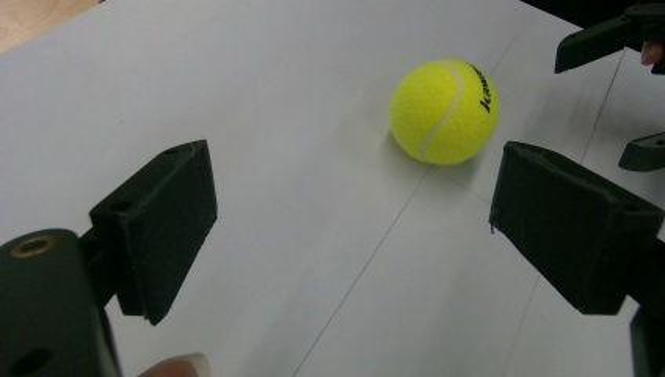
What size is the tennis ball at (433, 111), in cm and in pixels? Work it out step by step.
True size ~ 6.2 cm
Endpoints: (391, 111), (497, 111)
Apparent size = 497 - 391 = 106 px
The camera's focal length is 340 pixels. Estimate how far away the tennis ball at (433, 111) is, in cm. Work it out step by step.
Distance = focal length * true size / apparent size = 340 * 6.2 / 106 = 19.9 cm
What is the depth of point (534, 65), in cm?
31.2
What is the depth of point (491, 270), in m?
0.210
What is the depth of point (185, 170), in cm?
8.3
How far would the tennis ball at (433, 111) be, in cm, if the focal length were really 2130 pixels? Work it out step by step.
Distance = focal length * true size / apparent size = 2130 * 6.2 / 106 = 124.6 cm
